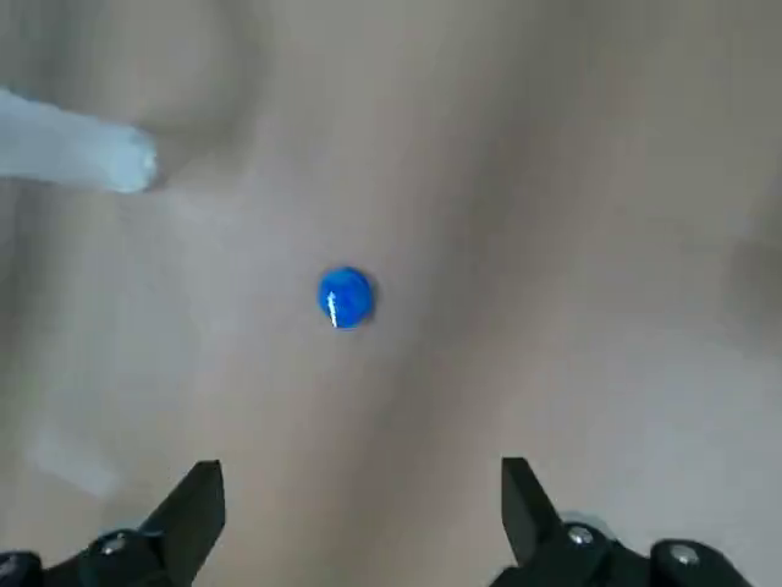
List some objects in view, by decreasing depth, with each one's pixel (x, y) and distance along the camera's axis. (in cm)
- blue ball: [346, 295], 51.7 cm
- white plastic tube: [39, 141], 46.3 cm

